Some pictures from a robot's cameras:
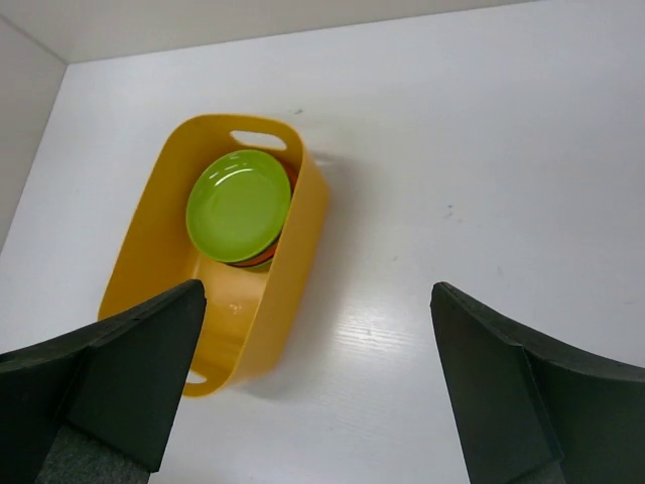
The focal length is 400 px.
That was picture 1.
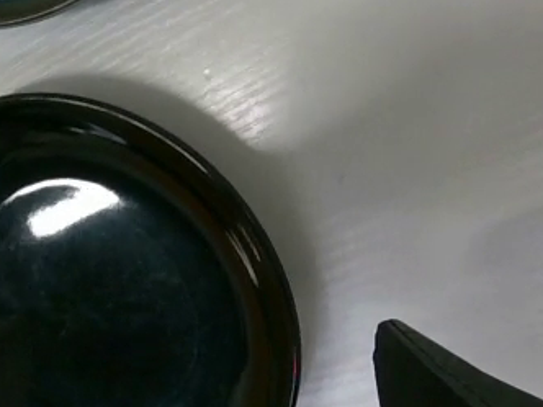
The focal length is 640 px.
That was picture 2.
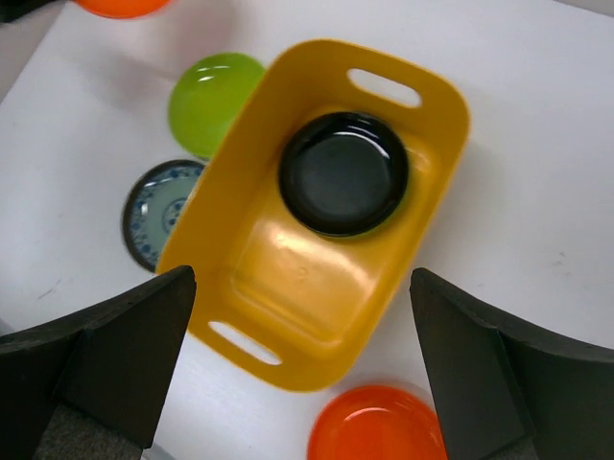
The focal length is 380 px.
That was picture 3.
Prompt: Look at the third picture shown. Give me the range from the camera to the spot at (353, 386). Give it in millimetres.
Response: 407

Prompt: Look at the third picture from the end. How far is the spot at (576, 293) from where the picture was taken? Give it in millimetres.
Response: 402

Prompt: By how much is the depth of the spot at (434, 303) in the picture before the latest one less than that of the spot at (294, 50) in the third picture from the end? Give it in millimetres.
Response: 439

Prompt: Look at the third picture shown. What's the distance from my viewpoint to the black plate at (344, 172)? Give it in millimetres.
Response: 437

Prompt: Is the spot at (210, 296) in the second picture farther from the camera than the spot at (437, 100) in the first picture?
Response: No.

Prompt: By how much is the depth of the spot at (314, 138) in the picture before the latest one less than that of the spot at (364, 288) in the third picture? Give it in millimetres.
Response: 244

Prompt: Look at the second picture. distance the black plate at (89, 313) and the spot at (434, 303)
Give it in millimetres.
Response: 108

